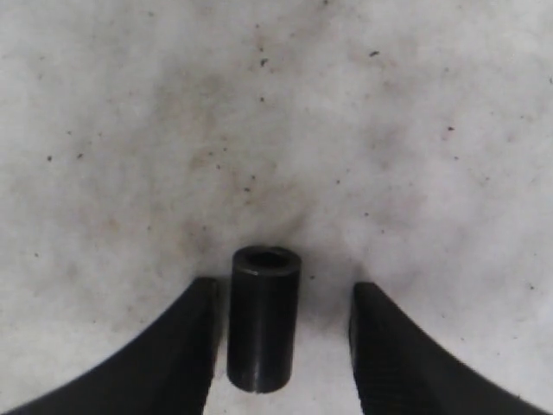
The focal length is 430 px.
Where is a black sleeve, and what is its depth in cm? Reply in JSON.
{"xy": [261, 322], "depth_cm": 10.0}
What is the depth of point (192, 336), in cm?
9.0
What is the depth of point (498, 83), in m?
0.108
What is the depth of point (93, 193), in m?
0.108
